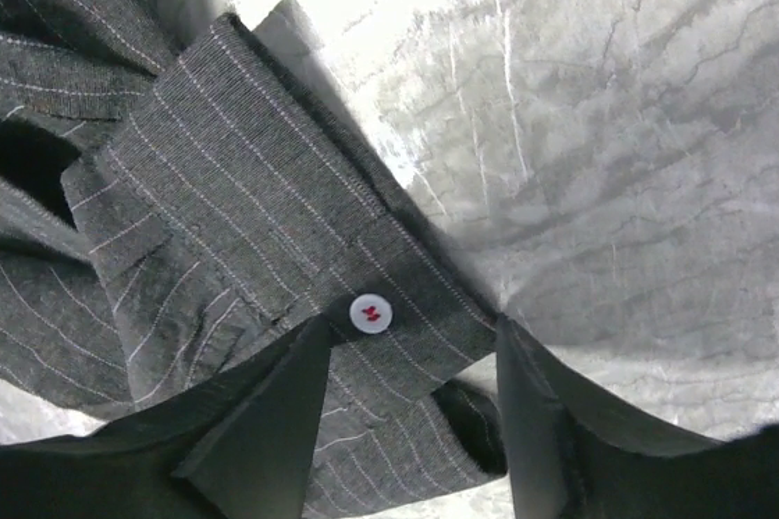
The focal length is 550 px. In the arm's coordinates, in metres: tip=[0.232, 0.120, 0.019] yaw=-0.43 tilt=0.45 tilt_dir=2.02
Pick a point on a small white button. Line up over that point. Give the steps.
Small white button: pixel (370, 309)
Where the gripper would land: (410, 332)
Error right in the picture ≈ -0.010 m
Error up in the picture ≈ 0.007 m
Picture right, in the arm's axes = (cos(yaw), sin(yaw)) = (cos(-0.43), sin(-0.43)) = (0.909, -0.417)
Picture up, in the arm's axes = (-sin(yaw), cos(yaw)) = (0.417, 0.909)
Move = error right × picture right + error up × picture up = -0.010 × (0.909, -0.417) + 0.007 × (0.417, 0.909) = (-0.006, 0.011) m
Target = tip + move = (0.232, 0.120) + (-0.006, 0.011) = (0.226, 0.131) m
Distance to move = √((-0.006)² + 0.011²) = 0.013 m
Already lined up (within 0.02 m)? 0.013 < 0.02, so yes
